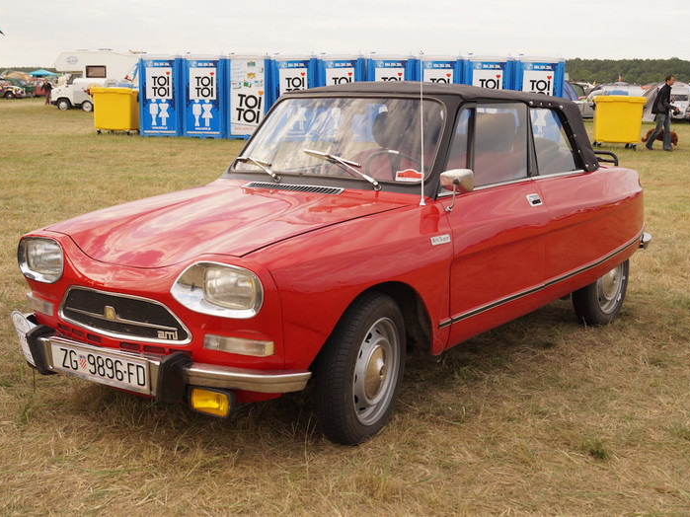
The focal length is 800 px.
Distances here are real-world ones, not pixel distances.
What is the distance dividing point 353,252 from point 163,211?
1.07m

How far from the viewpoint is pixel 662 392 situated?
4355mm

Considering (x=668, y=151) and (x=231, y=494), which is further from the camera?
(x=668, y=151)

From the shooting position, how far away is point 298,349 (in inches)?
123

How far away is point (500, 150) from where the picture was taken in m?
4.52

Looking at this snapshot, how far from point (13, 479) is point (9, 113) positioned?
1367 inches

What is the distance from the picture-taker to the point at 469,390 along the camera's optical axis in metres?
4.32

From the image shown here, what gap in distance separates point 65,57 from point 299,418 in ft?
158

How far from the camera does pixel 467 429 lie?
3.77 meters

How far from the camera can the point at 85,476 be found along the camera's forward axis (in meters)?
3.20

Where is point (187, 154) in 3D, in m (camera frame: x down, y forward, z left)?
(-2.37, 18.08, 3.60)

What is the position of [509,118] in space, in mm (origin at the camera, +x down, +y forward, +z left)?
(-818, 4673, -965)

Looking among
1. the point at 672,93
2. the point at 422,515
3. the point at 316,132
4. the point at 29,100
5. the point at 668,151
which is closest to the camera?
the point at 422,515

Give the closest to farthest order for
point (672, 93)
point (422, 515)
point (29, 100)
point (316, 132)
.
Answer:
1. point (422, 515)
2. point (316, 132)
3. point (672, 93)
4. point (29, 100)

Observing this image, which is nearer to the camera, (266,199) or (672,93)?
(266,199)

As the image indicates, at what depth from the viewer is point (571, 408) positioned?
4.08 metres

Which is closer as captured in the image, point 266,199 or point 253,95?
point 266,199

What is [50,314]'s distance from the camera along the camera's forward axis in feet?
11.5

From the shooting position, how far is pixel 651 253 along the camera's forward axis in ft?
25.8

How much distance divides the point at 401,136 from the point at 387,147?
96 millimetres

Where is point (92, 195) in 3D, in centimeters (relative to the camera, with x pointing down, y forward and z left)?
(-87, 1104, 352)

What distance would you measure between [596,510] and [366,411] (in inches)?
41.5

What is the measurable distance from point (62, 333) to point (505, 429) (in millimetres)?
2084
